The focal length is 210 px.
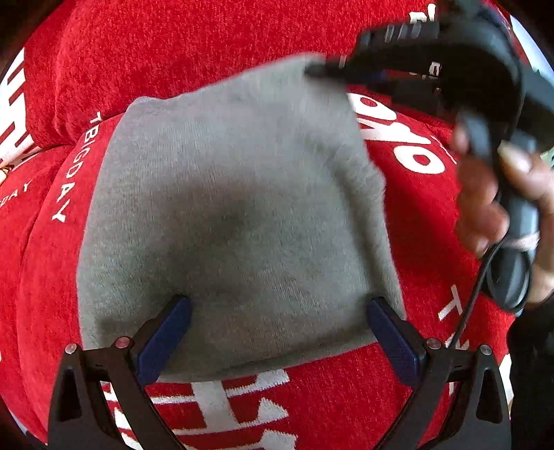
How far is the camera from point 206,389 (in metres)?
0.098

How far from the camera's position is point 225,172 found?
0.141 m

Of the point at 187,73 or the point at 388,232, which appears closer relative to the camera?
the point at 388,232

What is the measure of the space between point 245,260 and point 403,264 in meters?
0.125

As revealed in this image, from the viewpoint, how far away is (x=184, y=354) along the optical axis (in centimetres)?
9.8

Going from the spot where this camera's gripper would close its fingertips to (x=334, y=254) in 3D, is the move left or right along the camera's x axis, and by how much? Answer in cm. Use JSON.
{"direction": "right", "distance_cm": 3.5}

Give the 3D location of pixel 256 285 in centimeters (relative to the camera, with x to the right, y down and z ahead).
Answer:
(-1.2, 2.8, 11.8)

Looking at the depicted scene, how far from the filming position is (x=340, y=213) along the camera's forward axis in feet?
0.440

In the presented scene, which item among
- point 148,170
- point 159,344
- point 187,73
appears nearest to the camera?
point 159,344

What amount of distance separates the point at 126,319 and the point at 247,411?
9.1cm

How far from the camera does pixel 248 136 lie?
15.6 cm

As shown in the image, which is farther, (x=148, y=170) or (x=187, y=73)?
(x=187, y=73)

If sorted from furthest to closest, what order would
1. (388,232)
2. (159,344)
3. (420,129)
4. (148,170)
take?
1. (420,129)
2. (388,232)
3. (148,170)
4. (159,344)

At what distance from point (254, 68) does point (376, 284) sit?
293 mm

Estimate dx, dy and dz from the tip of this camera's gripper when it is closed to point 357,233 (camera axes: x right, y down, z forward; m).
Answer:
(0.052, -0.037, 0.002)

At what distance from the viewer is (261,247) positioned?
12.5 centimetres

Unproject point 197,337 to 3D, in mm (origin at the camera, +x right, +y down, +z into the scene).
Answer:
(-45, 56, 104)

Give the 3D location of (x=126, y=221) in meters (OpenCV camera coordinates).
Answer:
(-0.103, -0.010, 0.118)

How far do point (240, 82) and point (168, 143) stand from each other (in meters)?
0.100

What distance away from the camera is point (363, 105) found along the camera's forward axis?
27.6 centimetres

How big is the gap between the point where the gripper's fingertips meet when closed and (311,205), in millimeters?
59

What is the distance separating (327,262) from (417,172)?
0.648ft

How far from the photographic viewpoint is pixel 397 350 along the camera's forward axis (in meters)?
0.070

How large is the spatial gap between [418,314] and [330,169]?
133 millimetres

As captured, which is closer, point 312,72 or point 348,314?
point 348,314

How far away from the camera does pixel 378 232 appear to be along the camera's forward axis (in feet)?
0.428

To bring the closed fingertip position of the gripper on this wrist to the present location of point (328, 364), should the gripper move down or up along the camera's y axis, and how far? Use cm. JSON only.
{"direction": "down", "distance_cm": 4.7}
